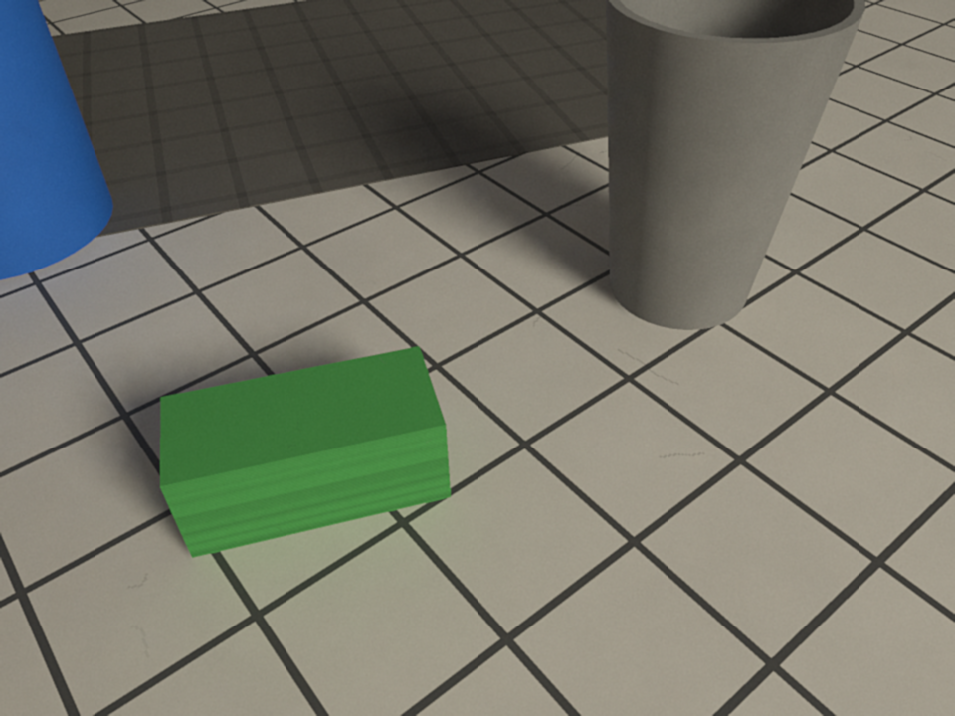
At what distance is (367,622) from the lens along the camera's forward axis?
0.678ft

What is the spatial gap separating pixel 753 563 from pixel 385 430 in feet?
0.341

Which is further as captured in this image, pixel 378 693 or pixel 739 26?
pixel 739 26

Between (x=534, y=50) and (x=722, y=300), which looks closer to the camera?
(x=722, y=300)

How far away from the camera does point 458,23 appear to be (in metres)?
0.497

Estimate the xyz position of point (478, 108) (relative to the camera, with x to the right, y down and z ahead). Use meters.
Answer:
(0.001, -0.126, 0.413)

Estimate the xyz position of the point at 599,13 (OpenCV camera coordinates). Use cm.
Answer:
(7.5, -21.3, 50.5)

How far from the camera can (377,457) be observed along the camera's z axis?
215 mm

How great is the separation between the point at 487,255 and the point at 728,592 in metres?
0.162

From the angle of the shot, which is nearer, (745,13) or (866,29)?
(745,13)

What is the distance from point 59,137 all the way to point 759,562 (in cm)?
28.4

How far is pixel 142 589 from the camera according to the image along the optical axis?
0.705 ft

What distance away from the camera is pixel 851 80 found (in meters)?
0.431

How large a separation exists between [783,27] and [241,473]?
0.213 m

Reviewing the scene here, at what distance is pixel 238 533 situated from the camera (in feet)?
0.722

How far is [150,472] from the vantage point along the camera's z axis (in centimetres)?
24.4

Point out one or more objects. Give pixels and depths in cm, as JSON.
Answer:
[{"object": "cup", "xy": [709, 142], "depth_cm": 23.0}]

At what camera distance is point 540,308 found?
297mm
